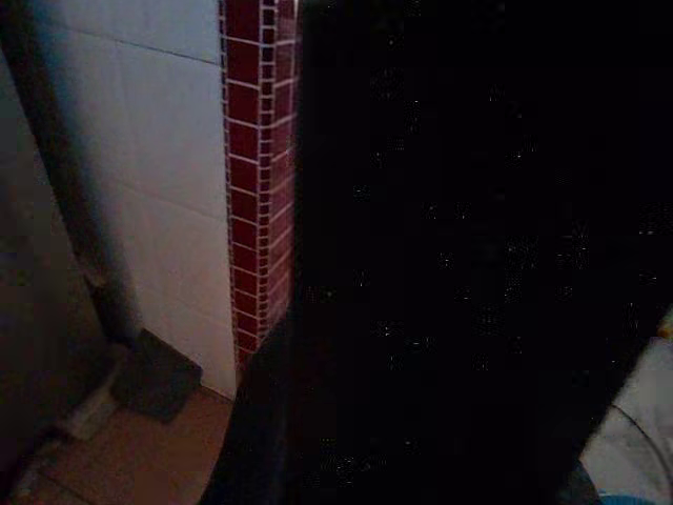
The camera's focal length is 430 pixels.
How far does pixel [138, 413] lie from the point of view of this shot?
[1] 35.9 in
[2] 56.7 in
[1] 35.9 in
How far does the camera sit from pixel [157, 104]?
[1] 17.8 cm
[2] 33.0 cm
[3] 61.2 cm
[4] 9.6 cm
[3] 61.2 cm
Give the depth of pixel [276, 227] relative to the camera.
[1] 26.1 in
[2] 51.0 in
[1] 26.1 in
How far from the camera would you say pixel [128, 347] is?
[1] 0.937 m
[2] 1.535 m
[1] 0.937 m
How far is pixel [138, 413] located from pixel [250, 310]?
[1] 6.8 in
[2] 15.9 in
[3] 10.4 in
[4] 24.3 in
[2] 15.9 in
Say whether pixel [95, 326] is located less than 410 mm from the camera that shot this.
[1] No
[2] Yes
[1] No
